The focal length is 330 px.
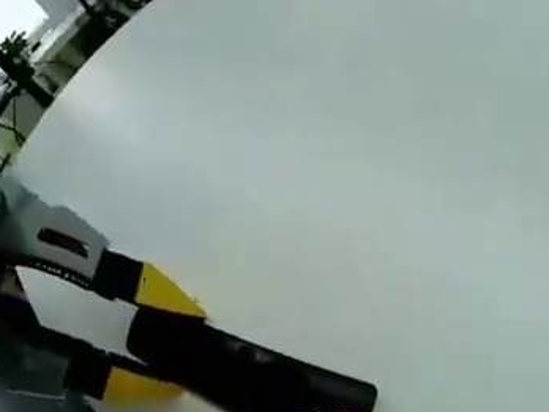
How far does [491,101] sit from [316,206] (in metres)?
0.138

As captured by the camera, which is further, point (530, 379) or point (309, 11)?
point (309, 11)

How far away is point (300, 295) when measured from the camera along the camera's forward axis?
16.7cm

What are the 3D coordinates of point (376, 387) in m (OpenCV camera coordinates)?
(0.045, 0.082, 0.129)

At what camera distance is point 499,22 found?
21.6 centimetres

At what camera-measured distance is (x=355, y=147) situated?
0.200 metres

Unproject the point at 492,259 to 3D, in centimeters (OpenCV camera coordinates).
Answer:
(10.6, 2.4, 13.6)

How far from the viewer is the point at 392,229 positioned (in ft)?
0.541

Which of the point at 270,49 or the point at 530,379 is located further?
the point at 270,49

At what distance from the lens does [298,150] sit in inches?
8.52

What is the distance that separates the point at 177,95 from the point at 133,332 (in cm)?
23.3

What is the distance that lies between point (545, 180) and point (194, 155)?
0.243m

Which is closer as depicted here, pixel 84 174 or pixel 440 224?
pixel 440 224

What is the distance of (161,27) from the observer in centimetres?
48.1

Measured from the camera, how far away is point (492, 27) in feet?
0.707

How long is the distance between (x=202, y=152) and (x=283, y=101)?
72mm

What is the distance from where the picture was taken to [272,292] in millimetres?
174

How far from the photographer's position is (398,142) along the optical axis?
190 millimetres

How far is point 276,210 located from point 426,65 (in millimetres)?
156

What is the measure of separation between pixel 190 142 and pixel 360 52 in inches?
6.17

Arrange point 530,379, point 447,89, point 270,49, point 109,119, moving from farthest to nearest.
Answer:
point 109,119 → point 270,49 → point 447,89 → point 530,379

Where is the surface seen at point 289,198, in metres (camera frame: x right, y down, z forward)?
(0.009, -0.005, 0.200)

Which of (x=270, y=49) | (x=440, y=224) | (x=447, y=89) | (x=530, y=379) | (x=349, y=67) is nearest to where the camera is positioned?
(x=530, y=379)
